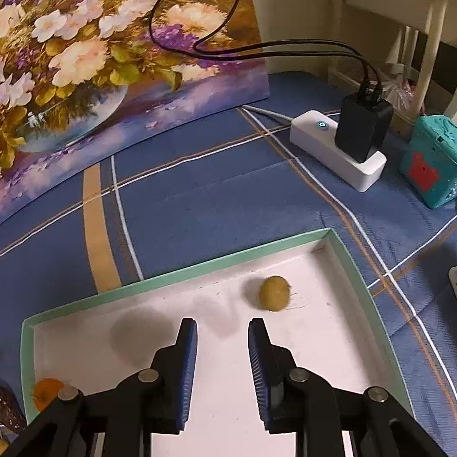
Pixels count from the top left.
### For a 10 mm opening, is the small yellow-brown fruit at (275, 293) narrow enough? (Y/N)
N

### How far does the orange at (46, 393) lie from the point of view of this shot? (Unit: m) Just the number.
0.160

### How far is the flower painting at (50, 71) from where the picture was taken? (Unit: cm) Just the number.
20.7

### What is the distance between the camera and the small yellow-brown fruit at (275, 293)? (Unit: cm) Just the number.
18.7

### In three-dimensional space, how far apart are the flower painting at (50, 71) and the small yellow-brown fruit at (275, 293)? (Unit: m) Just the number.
0.351

